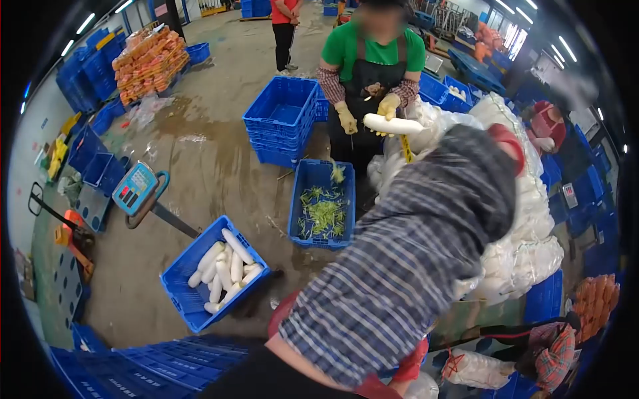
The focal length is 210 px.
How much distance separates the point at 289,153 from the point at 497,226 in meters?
1.546

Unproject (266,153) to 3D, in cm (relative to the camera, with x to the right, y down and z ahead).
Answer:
(-45.4, -40.9, 163.4)

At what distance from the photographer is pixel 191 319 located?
827 millimetres

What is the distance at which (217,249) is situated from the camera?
1121mm

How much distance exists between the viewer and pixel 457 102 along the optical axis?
2.090 metres

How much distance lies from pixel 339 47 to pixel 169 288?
57.72 inches

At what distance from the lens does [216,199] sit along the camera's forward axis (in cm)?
163.2

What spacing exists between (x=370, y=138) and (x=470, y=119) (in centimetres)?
72.2

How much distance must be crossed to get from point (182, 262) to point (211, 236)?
0.847ft

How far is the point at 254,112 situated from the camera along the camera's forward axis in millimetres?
1407

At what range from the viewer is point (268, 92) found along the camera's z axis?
1547mm

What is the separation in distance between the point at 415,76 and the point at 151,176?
4.272 ft

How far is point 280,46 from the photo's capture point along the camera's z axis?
6.815 feet

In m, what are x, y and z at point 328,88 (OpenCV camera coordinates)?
(0.036, -0.545, 0.870)

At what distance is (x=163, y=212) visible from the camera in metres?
0.893

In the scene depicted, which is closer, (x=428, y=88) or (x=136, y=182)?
(x=136, y=182)

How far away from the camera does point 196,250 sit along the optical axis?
3.274 ft

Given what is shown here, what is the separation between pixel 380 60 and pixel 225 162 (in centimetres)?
164.0

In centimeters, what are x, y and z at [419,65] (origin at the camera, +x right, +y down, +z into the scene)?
(44.9, -62.4, 68.9)
